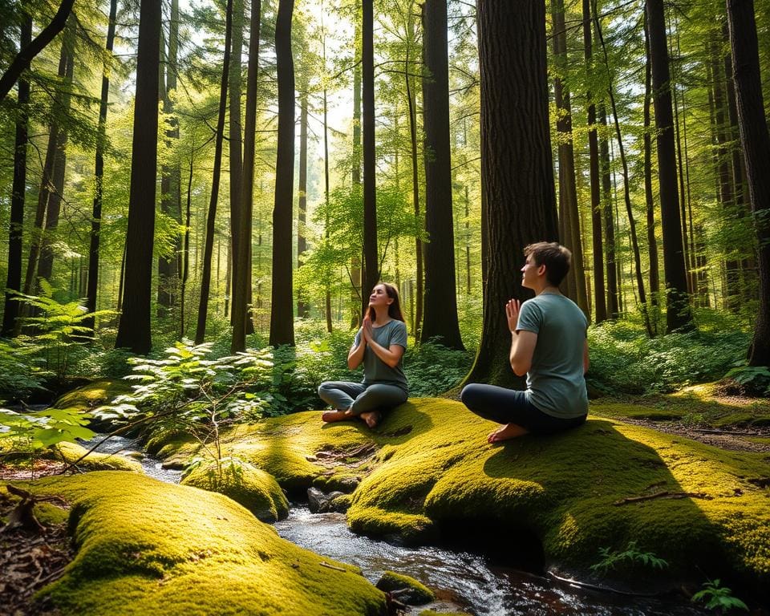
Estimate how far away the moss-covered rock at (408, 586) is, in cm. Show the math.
Endpoints: (379, 577), (432, 601)
Actual span ~ 30.1 cm
Span in the image = sqrt((432 - 379)**2 + (601 - 577)**2) = 58 px
Focal length ~ 460 px
Depth = focal length * actual span / span in the image = 460 * 30.1 / 58 = 238.7 cm
